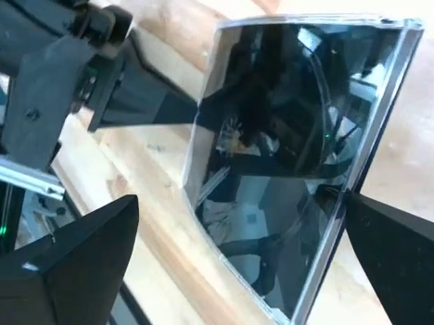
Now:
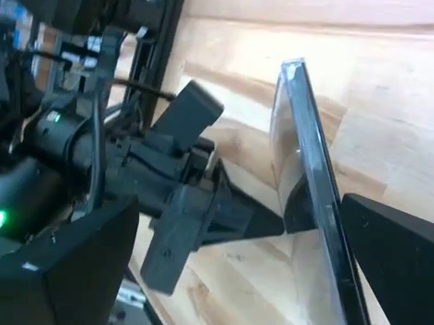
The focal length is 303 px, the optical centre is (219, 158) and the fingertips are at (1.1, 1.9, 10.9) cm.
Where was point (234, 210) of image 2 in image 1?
[142, 88]
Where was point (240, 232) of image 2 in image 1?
[150, 116]
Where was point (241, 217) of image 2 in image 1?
[151, 97]
